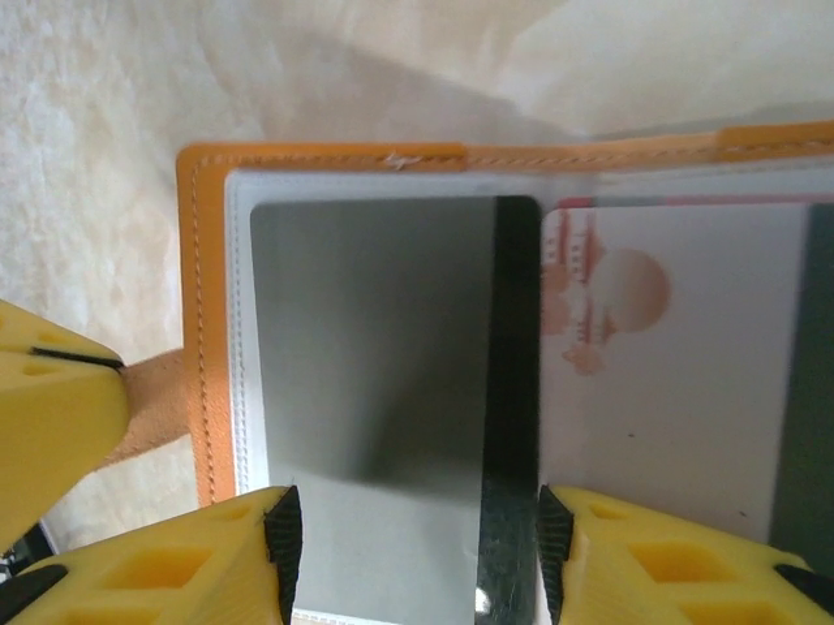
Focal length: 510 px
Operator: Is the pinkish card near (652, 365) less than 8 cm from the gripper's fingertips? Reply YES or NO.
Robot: YES.
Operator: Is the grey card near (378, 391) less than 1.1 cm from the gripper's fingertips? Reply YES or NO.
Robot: NO.
